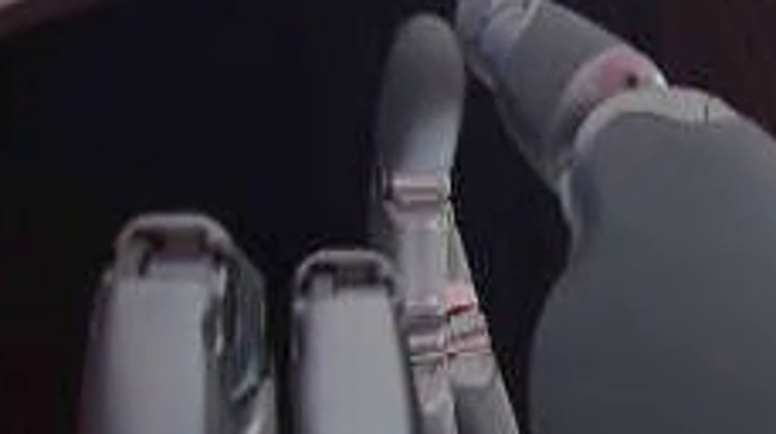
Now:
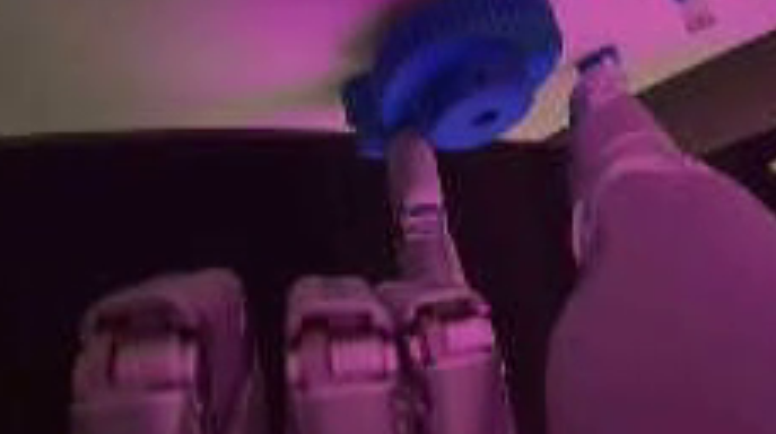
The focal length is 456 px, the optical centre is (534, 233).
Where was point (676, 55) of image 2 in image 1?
out of view
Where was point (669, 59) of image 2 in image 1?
out of view
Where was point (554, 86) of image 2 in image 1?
out of view
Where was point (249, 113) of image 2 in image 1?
out of view
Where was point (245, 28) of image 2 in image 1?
out of view
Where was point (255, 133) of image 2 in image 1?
out of view
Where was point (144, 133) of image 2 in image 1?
out of view
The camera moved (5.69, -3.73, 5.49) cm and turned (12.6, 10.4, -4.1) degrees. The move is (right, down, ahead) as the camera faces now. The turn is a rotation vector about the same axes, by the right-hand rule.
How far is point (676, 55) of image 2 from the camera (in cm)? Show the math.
In image 1: out of view, so can't triangulate
Depth ≈ 21.8 cm
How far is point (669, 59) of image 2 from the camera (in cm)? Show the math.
In image 1: out of view, so can't triangulate
Depth ≈ 22.1 cm
